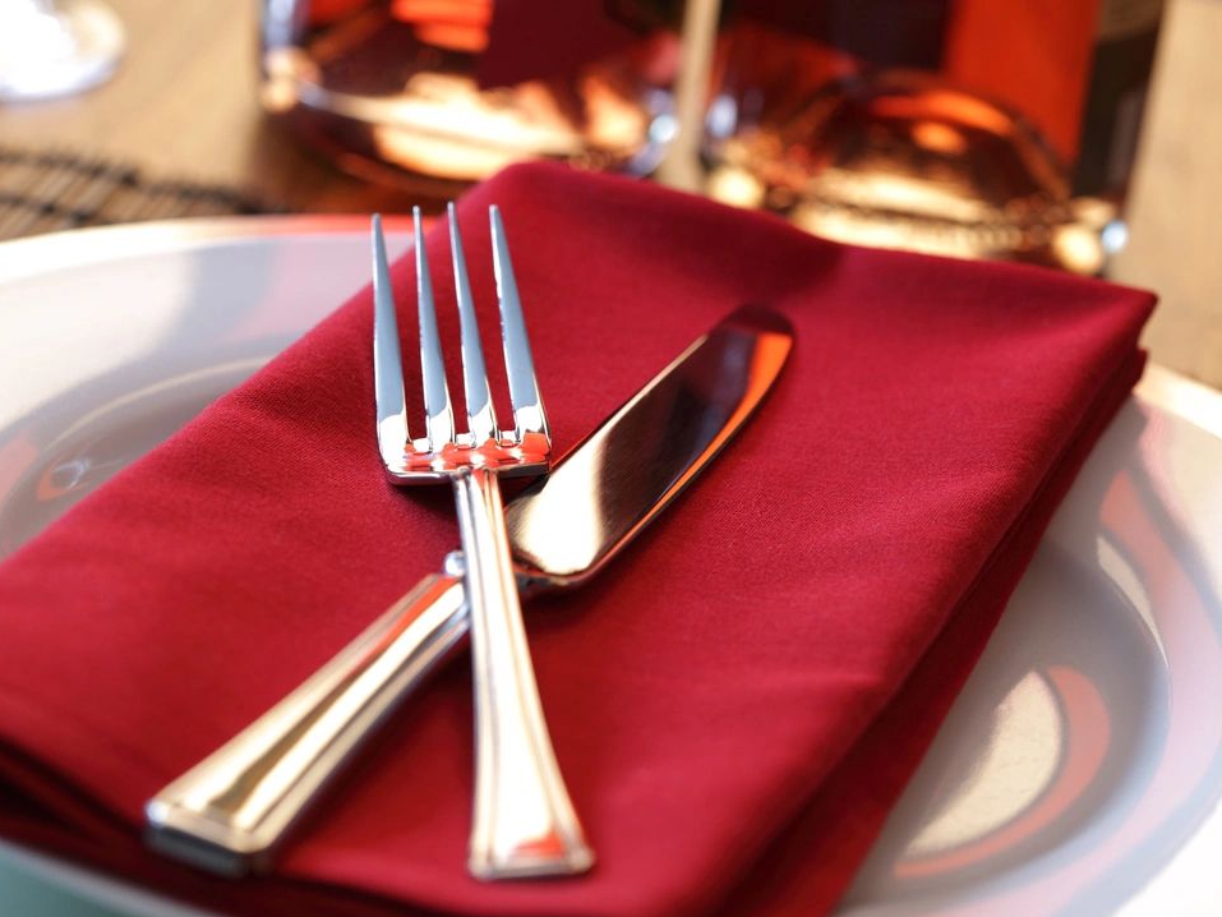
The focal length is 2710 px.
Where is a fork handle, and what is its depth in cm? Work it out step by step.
Position in the image: (510, 712)
Endpoints: (471, 468), (533, 874)
Span in pixels = √((533 − 471)² + (874 − 468)²) = 411 px
True span ≈ 5.9 cm
Distance = focal length × true span / span in pixels = 2710 × 5.9 / 411 = 38.9 cm
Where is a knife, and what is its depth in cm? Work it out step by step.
Position in the image: (433, 613)
Endpoints: (169, 853), (788, 326)
Span in pixels = √((788 − 169)² + (853 − 326)²) = 813 px
True span ≈ 12.7 cm
Distance = focal length × true span / span in pixels = 2710 × 12.7 / 813 = 42.3 cm
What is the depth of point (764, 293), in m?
0.531
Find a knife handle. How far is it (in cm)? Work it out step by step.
Position in the image: (305, 740)
Endpoints: (167, 855), (461, 589)
Span in pixels = √((461 − 167)² + (855 − 589)²) = 396 px
True span ≈ 5.6 cm
Distance = focal length × true span / span in pixels = 2710 × 5.6 / 396 = 38.3 cm
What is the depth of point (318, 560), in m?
0.433
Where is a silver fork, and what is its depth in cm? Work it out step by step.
Position in the image: (492, 599)
Endpoints: (420, 210), (535, 872)
Span in pixels = √((535 − 420)² + (872 − 210)²) = 672 px
True span ≈ 10.3 cm
Distance = focal length × true span / span in pixels = 2710 × 10.3 / 672 = 41.5 cm
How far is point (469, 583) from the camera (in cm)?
42.0
